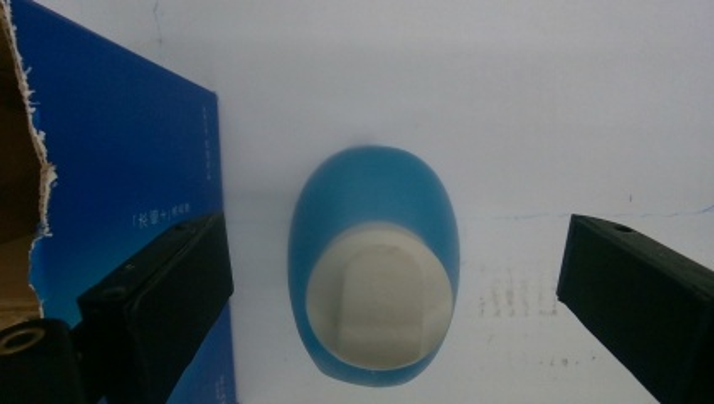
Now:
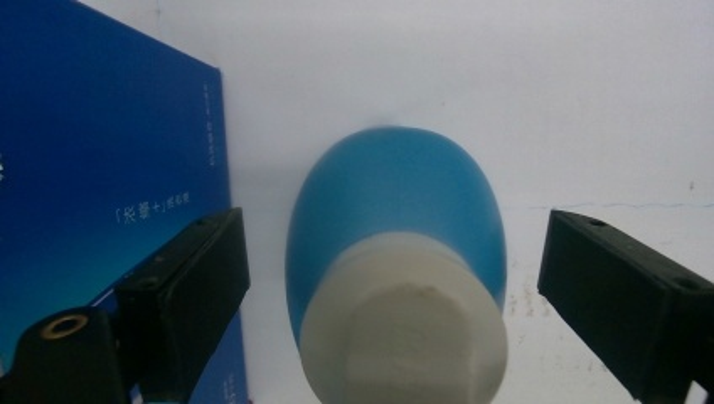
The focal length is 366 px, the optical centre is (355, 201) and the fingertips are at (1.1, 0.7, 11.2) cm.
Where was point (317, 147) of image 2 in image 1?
[306, 166]
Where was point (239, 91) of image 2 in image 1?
[234, 115]
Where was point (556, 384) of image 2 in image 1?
[524, 378]
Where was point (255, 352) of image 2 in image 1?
[243, 355]
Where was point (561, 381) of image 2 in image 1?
[528, 375]
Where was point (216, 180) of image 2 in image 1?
[213, 193]
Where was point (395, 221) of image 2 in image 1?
[373, 213]
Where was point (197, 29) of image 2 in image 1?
[196, 56]
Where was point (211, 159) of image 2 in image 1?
[208, 173]
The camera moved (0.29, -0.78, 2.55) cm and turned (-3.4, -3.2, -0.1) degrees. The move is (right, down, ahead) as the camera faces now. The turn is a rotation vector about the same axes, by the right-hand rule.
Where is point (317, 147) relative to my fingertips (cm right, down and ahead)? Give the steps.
Match in image 1: (306, 166)
Lens distortion: small
With the camera's turn undone = (306, 166) rotated by (3.4, 3.2, 0.1) degrees = (326, 144)
Disparity in x = 326 - 317 = 9 px, too small to triangulate
Estimated depth ~ 24.9 cm
Right of the camera = (x - centre x) * depth / focal length = (317 - 355) * 24.9 / 366 = -2.6 cm
Down from the camera = (y - centre y) * depth / focal length = (147 - 201) * 24.9 / 366 = -3.7 cm
Offset = (right, down, depth) - fingertips = (-2.6, -3.7, 24.9) - (1.1, 0.7, 11.2) = (-3.7, -4.4, 13.7) cm
Between the fingers? no
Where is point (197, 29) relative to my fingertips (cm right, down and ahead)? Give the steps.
Match in image 1: (196, 56)
Lens distortion: small
With the camera's turn undone = (196, 56) rotated by (3.4, 3.2, 0.1) degrees = (216, 34)
Disparity in x = 216 - 197 = 19 px
Pixels from centre = 216 - 355 = -139 px
Depth = (focal length * move right - pixels from centre * move ahead) / disparity = (366 * 0.29 - (-139) * 2.55) / 19 = (106.14 - (-354.45)) / 19 = 460.59 / 19 = 24.2 cm
Right of the camera = (x - centre x) * depth / focal length = (197 - 355) * 24.2 / 366 = -10.4 cm
Down from the camera = (y - centre y) * depth / focal length = (29 - 201) * 24.2 / 366 = -11.4 cm
Offset = (right, down, depth) - fingertips = (-10.4, -11.4, 24.2) - (1.1, 0.7, 11.2) = (-11.5, -12.1, 13.0) cm
Between the fingers? no
